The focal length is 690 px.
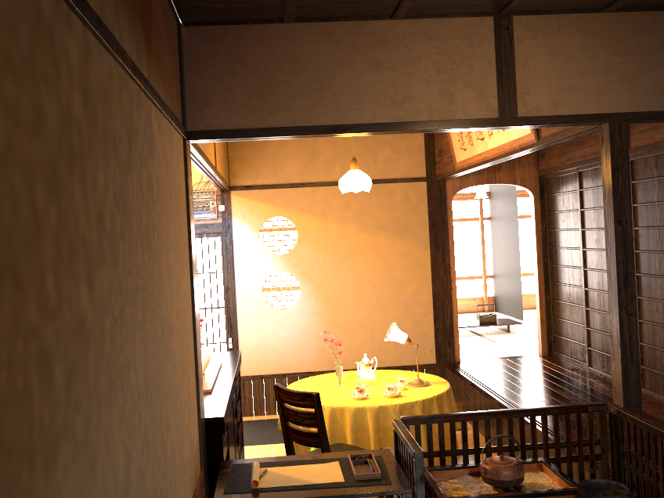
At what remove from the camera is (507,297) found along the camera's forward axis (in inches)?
448

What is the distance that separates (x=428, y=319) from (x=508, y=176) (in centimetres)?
181

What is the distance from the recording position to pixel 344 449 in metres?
4.62

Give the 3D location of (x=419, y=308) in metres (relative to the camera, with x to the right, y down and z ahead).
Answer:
(0.96, 0.66, 7.65)

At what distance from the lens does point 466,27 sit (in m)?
3.70

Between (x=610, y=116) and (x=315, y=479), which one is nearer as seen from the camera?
(x=315, y=479)

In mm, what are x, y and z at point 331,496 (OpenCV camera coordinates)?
(-2, 1077, 3047)

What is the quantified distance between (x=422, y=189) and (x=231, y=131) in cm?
432

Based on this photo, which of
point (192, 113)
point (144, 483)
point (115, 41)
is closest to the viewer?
point (115, 41)

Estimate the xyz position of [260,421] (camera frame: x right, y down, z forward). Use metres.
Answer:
(-0.75, 1.80, 7.26)

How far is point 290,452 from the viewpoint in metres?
4.59

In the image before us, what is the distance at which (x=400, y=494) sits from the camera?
3076mm

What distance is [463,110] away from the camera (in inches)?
146

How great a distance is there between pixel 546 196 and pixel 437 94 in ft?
14.5

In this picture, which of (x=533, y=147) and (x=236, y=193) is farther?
(x=236, y=193)

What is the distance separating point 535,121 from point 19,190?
3100 millimetres

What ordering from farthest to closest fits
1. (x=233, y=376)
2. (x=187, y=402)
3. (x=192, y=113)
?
(x=233, y=376), (x=192, y=113), (x=187, y=402)

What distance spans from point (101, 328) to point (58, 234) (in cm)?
37

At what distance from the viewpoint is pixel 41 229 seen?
1240 millimetres

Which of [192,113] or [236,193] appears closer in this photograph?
[192,113]

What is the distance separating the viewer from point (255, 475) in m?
3.23

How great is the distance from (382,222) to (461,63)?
13.0 ft

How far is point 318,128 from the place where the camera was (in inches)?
143
